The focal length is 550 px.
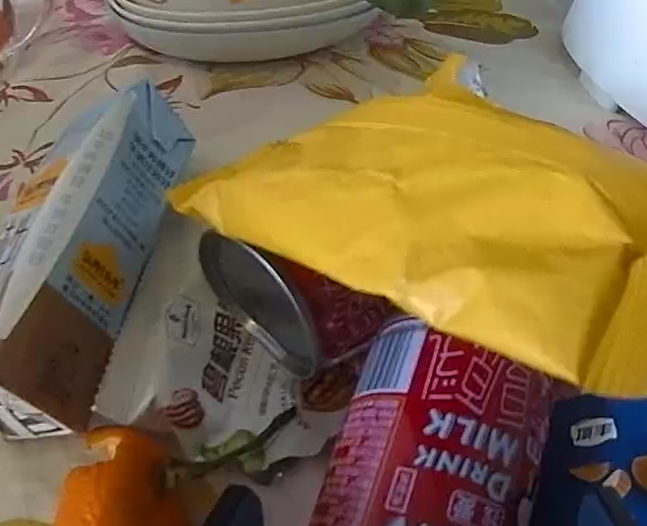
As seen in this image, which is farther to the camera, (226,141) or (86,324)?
(226,141)

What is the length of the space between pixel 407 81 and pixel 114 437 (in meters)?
0.235

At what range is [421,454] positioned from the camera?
0.105 m

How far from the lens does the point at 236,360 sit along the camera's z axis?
166mm

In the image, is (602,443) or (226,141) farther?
(226,141)

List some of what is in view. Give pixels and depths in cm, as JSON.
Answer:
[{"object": "yellow bag", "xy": [442, 216], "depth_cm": 8.9}, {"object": "white wrapper", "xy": [212, 367], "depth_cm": 15.8}, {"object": "light blue carton", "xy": [61, 269], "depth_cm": 13.3}, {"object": "red milk can", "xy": [416, 508], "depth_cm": 9.8}]

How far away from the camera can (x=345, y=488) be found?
0.108 metres

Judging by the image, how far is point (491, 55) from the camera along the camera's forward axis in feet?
1.066

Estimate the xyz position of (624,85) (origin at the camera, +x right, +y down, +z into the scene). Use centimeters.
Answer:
(17.4, -11.5, 28.2)

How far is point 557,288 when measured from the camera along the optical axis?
7.1cm

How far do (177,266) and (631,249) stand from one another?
0.457ft

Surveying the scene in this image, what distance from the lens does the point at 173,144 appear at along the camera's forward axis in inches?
7.48

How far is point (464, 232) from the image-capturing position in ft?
0.277

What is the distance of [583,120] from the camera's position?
29.4 cm

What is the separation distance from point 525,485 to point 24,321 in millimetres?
124

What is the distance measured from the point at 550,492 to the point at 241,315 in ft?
0.354

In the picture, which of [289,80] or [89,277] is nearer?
[89,277]

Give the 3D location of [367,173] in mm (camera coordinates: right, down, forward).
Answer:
(8, -18, 106)
